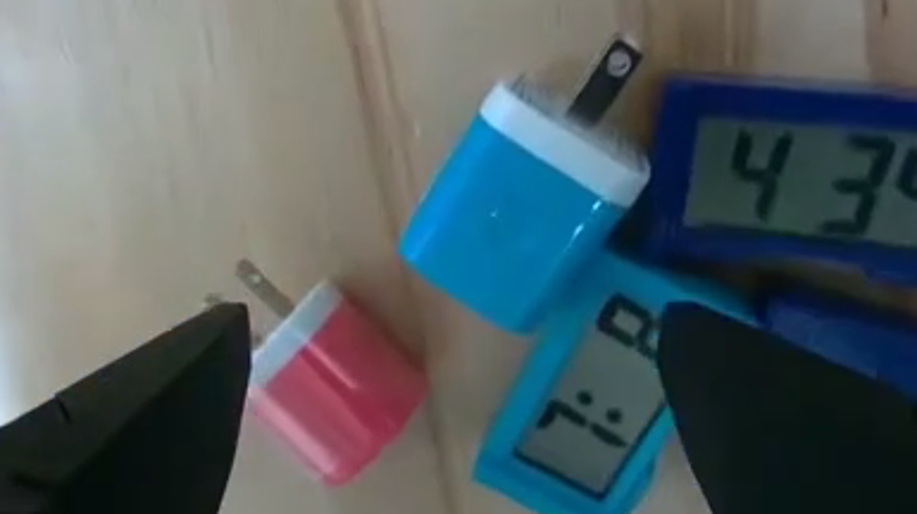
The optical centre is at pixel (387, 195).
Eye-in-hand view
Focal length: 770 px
State the position of the blue clock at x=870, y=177 relative to the fingertips of the gripper as x, y, z values in m, with the camera axes being x right, y down, z forward. (0.076, -0.022, 0.028)
State the position of the pink charger relative to the fingertips of the gripper as x, y, z values in m, with the camera axes being x right, y down, z forward. (-0.021, 0.020, 0.053)
